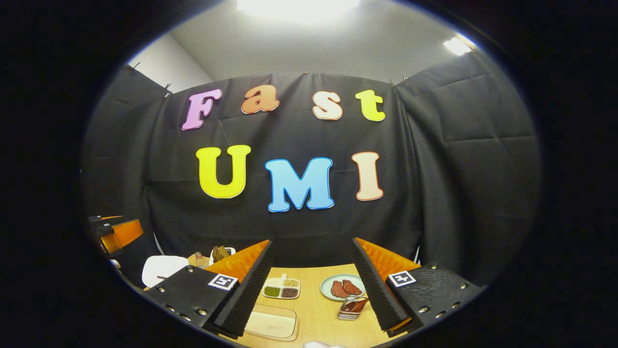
**Question:** closer to camera: point (190, 128) or point (292, 292)?
A) point (292, 292) B) point (190, 128)
**Answer:** A

**Question:** I'd like the distance from the camera to point (315, 197).
A) 67.7 inches B) 145.0 inches C) 14.8 inches D) 31.6 inches
**Answer:** D

**Question:** I want to know how far point (343, 190) is from the camera.
A) 21.9 inches B) 14.8 inches C) 32.6 inches
**Answer:** C

**Question:** How far is point (254, 135) from me, looking through this camera?
A) 52.5 inches B) 17.9 inches C) 30.7 inches
**Answer:** C

